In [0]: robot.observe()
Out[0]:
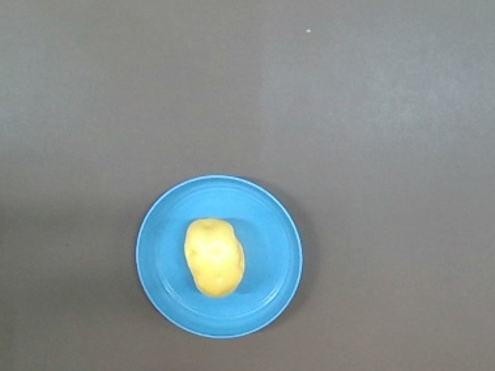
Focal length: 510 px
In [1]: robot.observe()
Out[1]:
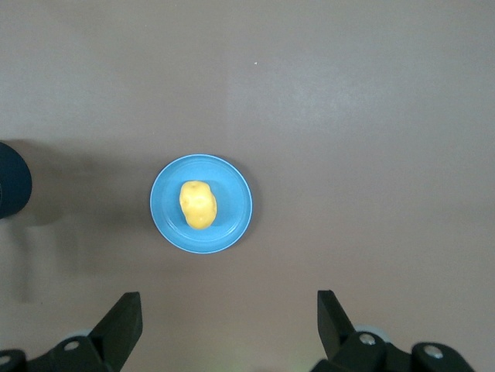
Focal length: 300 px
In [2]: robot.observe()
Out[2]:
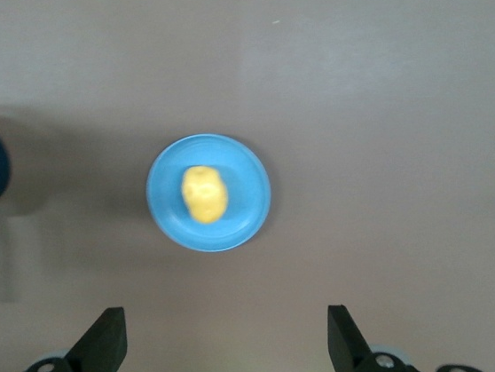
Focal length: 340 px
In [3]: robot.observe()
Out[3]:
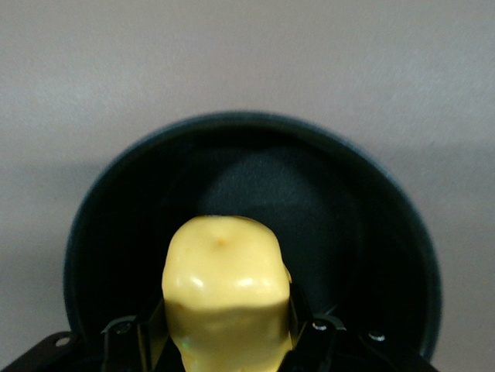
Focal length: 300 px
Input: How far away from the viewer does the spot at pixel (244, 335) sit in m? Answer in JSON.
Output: {"estimate_m": 0.136}
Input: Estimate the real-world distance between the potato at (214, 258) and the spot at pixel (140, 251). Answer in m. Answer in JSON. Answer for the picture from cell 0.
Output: {"estimate_m": 0.108}
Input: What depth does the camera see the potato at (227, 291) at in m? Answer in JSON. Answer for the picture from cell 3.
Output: {"estimate_m": 0.133}
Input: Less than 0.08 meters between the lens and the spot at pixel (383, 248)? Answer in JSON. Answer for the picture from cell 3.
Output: {"estimate": false}
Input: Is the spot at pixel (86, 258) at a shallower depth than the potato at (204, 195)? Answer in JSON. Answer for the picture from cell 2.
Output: {"estimate": false}
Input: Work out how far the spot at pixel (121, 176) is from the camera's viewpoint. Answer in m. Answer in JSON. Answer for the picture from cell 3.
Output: {"estimate_m": 0.135}
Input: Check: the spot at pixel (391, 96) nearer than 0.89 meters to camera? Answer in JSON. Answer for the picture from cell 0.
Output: {"estimate": true}
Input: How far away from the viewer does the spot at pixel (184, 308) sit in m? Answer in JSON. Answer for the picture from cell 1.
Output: {"estimate_m": 0.655}
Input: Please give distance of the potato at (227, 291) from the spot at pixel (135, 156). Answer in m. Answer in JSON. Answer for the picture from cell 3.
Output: {"estimate_m": 0.071}
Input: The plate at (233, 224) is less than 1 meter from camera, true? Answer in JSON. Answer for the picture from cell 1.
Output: {"estimate": true}
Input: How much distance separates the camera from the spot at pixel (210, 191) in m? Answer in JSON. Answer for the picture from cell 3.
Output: {"estimate_m": 0.207}
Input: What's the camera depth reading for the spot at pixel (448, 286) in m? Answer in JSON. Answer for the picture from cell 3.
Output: {"estimate_m": 0.211}
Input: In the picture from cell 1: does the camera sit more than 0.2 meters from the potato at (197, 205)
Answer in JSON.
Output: {"estimate": true}
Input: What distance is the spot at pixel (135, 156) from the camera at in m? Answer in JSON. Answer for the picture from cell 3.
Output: {"estimate_m": 0.126}
